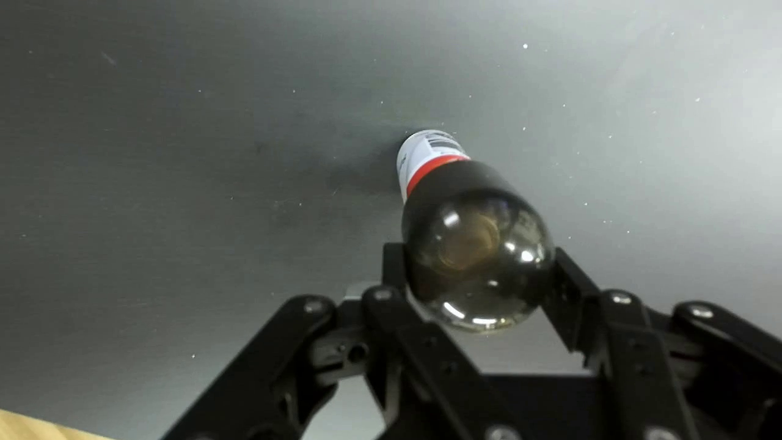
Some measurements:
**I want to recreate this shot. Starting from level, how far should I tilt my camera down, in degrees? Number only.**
68

